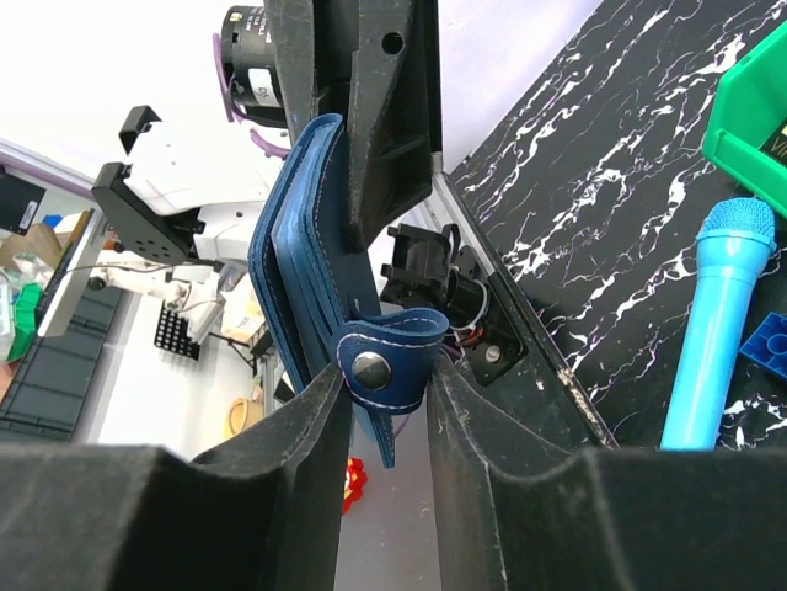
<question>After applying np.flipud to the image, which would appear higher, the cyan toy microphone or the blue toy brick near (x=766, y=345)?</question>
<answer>the blue toy brick</answer>
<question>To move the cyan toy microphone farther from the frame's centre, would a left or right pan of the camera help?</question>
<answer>left</answer>
